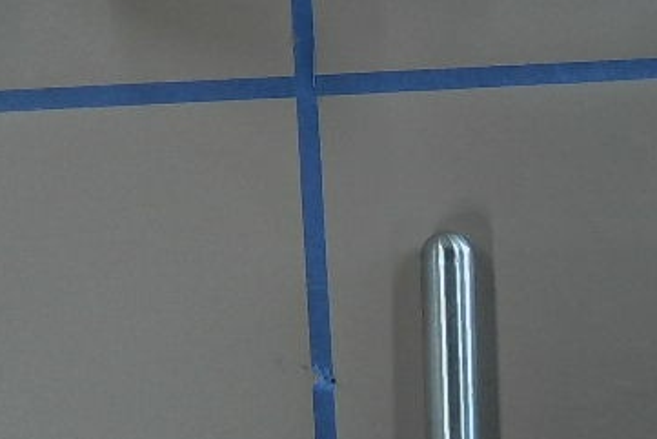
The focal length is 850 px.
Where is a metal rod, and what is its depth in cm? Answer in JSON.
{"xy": [448, 257], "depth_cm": 37.8}
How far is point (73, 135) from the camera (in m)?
0.387
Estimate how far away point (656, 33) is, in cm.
39.8
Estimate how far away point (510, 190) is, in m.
0.395
